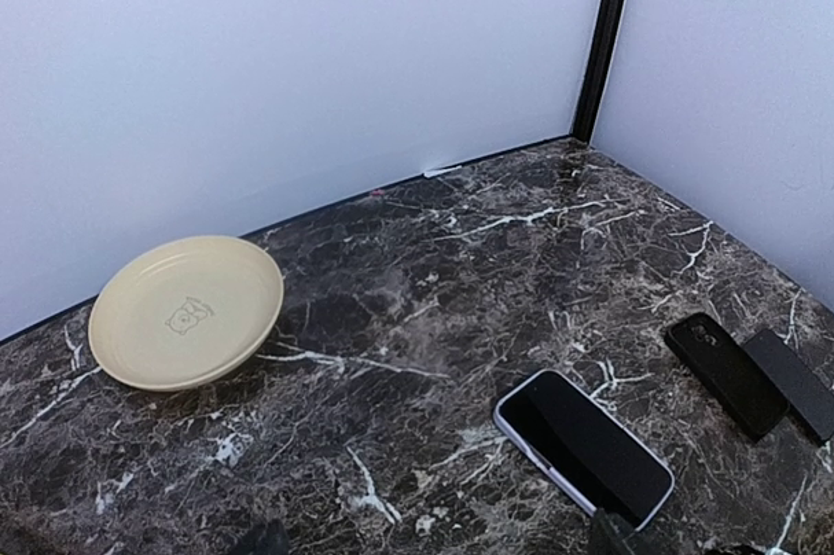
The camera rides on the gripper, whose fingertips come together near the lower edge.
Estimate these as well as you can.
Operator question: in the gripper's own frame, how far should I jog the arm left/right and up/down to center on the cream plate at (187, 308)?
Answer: The gripper should go 10 inches to the left and 4 inches down.
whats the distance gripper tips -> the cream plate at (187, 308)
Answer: Around 16 inches to the cream plate at (187, 308).
